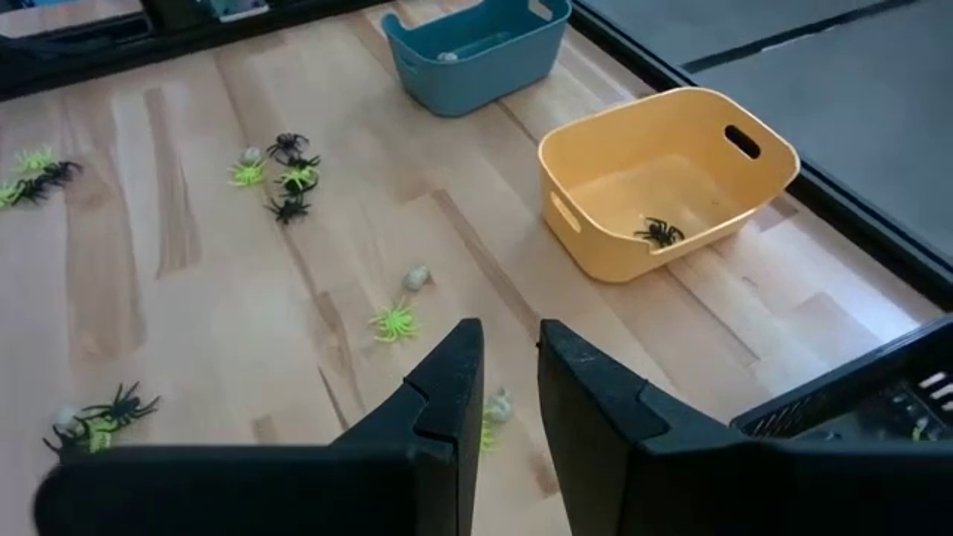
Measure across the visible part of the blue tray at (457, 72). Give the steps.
Physical size ≈ 14.2 cm
Opposite edges: (398, 68), (559, 45)
Apparent size = √((559 - 398)² + (68 - 45)²) = 163 px
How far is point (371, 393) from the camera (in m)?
0.275
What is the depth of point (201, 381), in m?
0.279
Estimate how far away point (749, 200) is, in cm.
33.5
